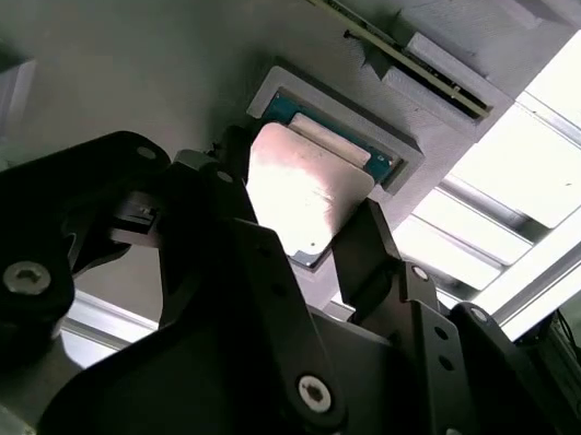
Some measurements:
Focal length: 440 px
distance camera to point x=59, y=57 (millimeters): 136
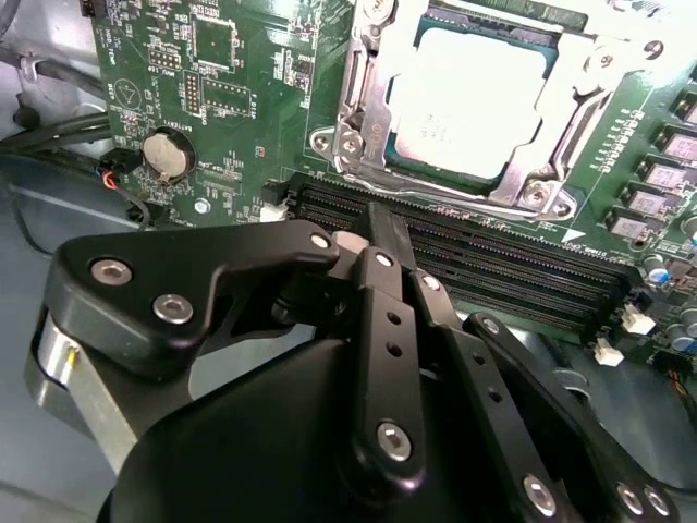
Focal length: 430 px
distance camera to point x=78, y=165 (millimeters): 230
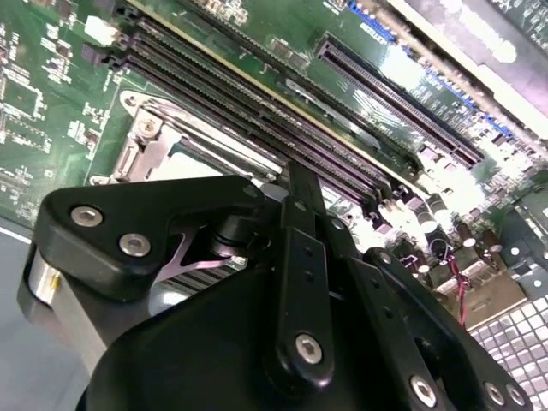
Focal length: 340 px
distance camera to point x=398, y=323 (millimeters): 83
